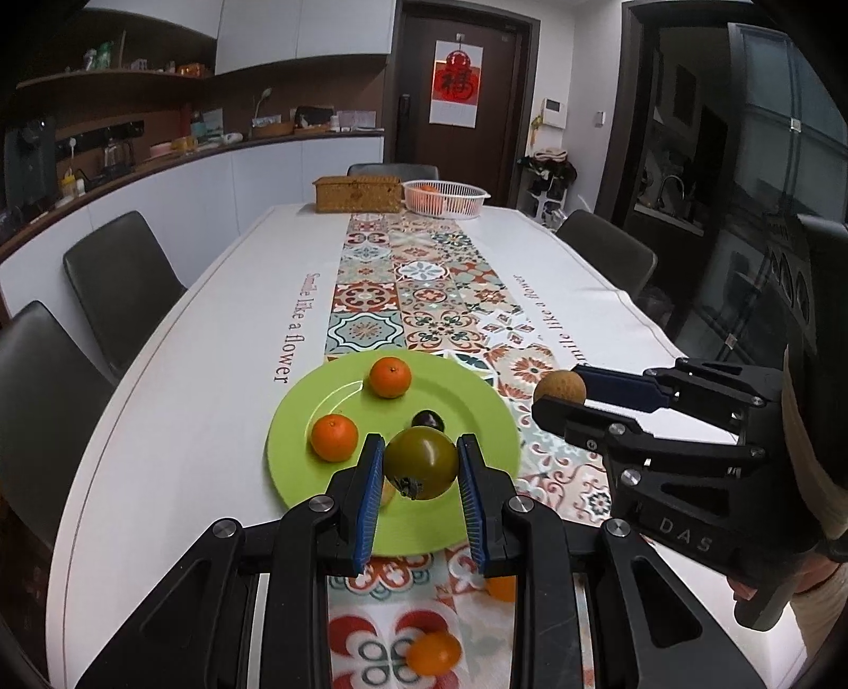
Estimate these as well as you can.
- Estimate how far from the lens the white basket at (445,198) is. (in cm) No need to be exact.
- 83 cm
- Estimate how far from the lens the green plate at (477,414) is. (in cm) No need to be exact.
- 30 cm
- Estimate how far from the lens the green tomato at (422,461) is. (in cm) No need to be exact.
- 11 cm
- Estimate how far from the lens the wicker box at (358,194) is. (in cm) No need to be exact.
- 84 cm
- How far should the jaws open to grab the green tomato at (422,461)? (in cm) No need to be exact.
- 3 cm
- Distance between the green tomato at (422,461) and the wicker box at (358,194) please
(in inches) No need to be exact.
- 36 in
